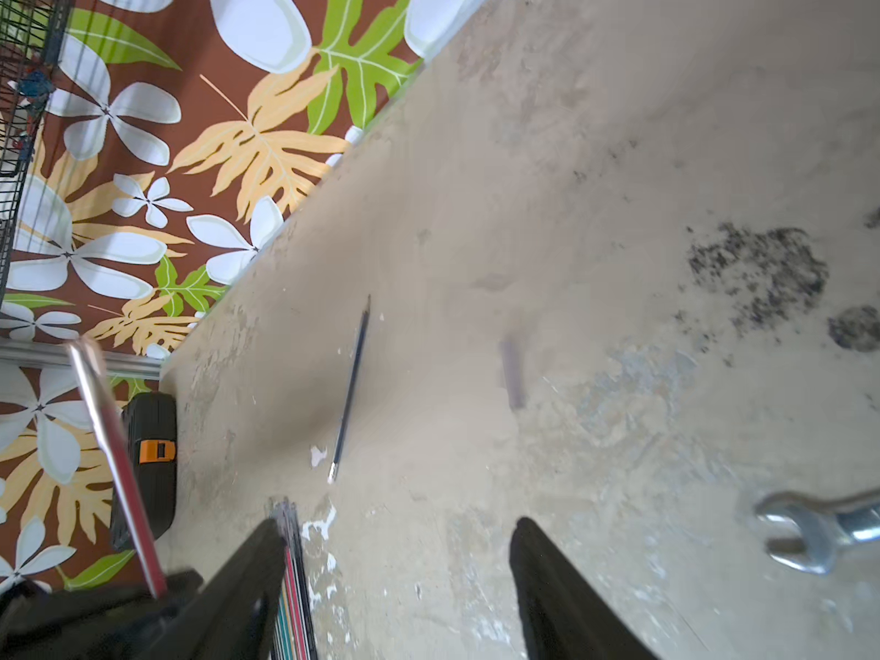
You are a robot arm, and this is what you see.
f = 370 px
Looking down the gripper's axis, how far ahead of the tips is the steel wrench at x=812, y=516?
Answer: 5.2 cm
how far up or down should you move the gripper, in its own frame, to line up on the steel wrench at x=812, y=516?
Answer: Down by 5.6 cm
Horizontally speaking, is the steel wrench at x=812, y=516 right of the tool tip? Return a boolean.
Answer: True
